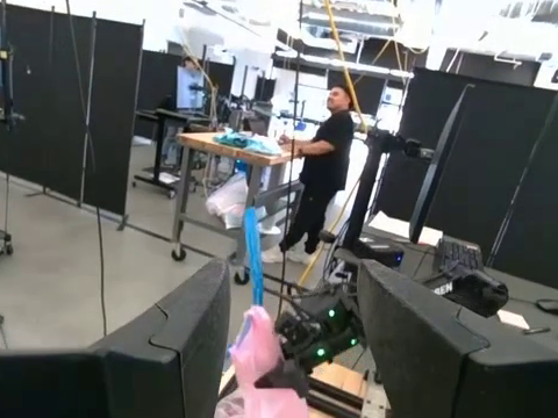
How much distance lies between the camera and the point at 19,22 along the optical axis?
3.58 meters

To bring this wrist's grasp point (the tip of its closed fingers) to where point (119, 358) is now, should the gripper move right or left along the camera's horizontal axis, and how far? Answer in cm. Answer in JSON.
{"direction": "left", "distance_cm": 2.3}

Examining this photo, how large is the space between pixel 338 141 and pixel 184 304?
3.06m

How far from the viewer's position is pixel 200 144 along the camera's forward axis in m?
2.88

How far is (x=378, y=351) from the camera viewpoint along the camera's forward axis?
0.300 feet

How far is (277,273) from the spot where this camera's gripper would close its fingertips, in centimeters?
314.9

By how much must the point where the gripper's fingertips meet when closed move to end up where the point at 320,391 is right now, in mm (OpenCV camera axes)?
(91, 420, 790)

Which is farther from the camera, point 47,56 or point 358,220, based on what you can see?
point 47,56

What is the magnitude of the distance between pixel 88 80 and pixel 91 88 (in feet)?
0.25

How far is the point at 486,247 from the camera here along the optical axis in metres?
2.41

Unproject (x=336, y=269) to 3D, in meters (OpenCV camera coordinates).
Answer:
(0.195, 0.210, 1.297)

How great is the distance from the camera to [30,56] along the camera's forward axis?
11.866 feet

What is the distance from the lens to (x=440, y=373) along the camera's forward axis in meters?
0.07

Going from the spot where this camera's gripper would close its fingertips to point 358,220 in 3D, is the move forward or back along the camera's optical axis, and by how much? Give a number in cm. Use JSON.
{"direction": "forward", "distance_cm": 109.5}

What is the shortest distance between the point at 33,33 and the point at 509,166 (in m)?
4.24

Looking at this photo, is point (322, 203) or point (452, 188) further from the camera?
point (322, 203)

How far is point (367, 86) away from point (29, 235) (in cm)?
435.8

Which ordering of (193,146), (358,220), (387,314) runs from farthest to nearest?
(193,146), (358,220), (387,314)

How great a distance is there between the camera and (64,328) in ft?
7.00

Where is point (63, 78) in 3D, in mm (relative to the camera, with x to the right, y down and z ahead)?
(-2092, -1266, 3563)

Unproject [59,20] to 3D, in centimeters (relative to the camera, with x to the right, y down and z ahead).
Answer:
(-205.6, -176.9, 344.3)

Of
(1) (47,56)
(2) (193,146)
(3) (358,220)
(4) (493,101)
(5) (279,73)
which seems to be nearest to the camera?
(3) (358,220)

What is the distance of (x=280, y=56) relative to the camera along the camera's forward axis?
208.88 inches

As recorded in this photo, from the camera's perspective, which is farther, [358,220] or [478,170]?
[478,170]

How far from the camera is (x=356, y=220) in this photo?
1207mm

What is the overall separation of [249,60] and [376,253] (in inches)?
190.54

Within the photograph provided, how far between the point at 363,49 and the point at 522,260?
3840 millimetres
